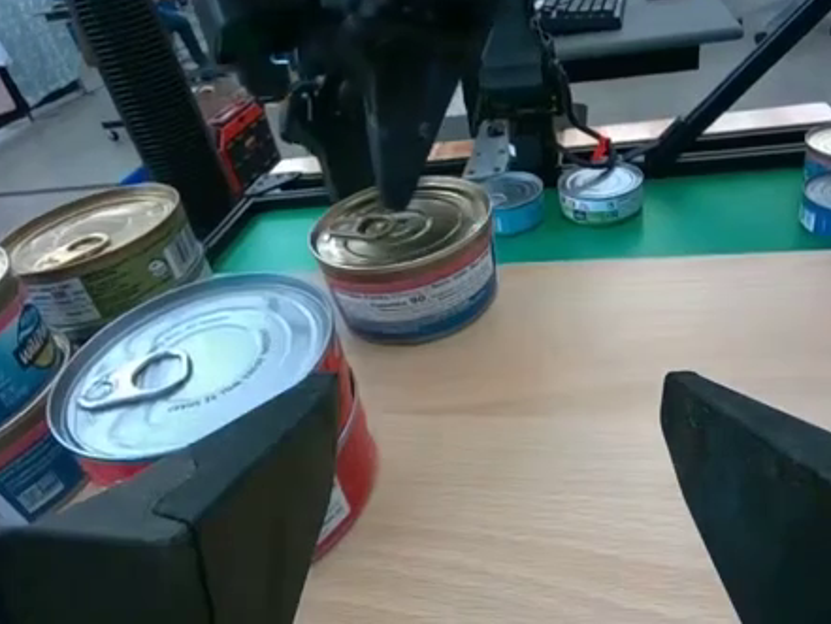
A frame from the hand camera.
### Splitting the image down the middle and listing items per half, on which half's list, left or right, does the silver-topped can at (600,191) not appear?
left

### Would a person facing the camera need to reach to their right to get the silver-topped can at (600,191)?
no

